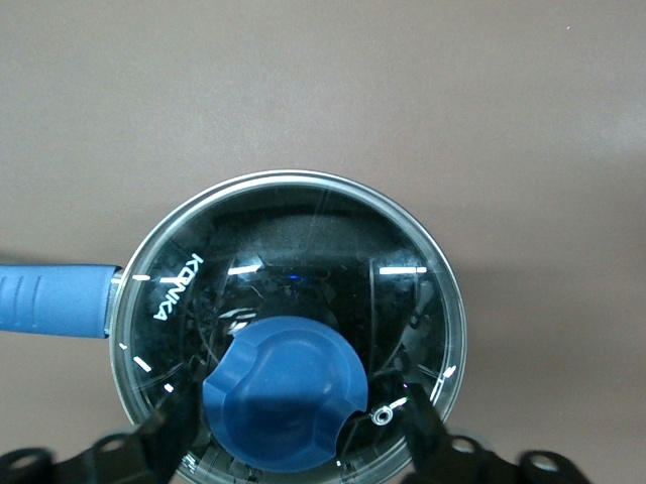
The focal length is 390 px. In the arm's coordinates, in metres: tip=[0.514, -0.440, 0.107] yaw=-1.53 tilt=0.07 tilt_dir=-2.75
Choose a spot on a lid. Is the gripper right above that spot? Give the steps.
Lid: pixel (301, 244)
Where the gripper would land: (301, 394)
Offset right in the picture ≈ 0.000 m
Offset up in the picture ≈ 0.061 m
Picture right, in the arm's axes = (cos(yaw), sin(yaw)) = (cos(-1.53), sin(-1.53)) = (0.041, -0.999)
Picture up, in the arm's axes = (-sin(yaw), cos(yaw)) = (0.999, 0.041)
Move = offset right × picture right + offset up × picture up = 0.000 × (0.041, -0.999) + 0.061 × (0.999, 0.041) = (0.061, 0.003) m
Goal = tip + move = (0.514, -0.440) + (0.061, 0.003) = (0.575, -0.437) m
Distance to move = √(0.061² + 0.003²) = 0.061 m
Lined up (within 0.02 m)? 0.061 ≥ 0.02, so no
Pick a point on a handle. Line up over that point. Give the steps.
Handle: pixel (45, 299)
Where the gripper would land: (301, 394)
Offset right in the picture ≈ -0.126 m
Offset up in the picture ≈ 0.035 m
Picture right, in the arm's axes = (cos(yaw), sin(yaw)) = (cos(-1.53), sin(-1.53)) = (0.041, -0.999)
Picture up, in the arm's axes = (-sin(yaw), cos(yaw)) = (0.999, 0.041)
Move = offset right × picture right + offset up × picture up = -0.126 × (0.041, -0.999) + 0.035 × (0.999, 0.041) = (0.030, 0.127) m
Goal = tip + move = (0.514, -0.440) + (0.030, 0.127) = (0.544, -0.313) m
Distance to move = √(0.030² + 0.127²) = 0.130 m
Lined up before moving (within 0.02 m)? 0.130 ≥ 0.02, so no
